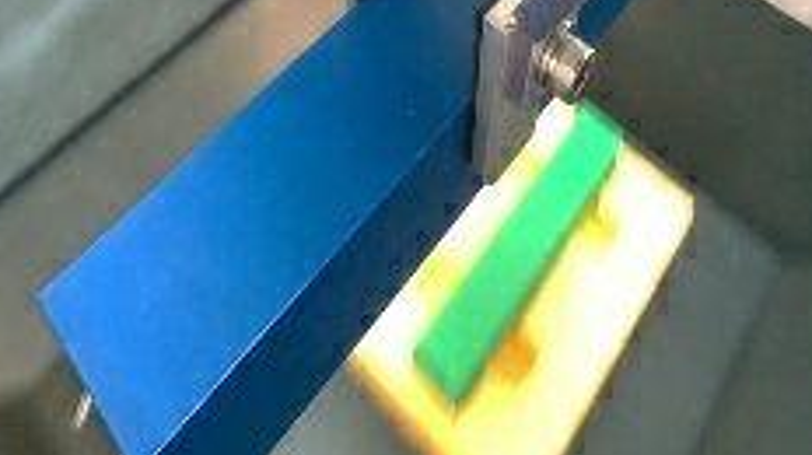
Give me a length estimate for the green bar.
A: 437 millimetres B: 204 millimetres
Answer:
B
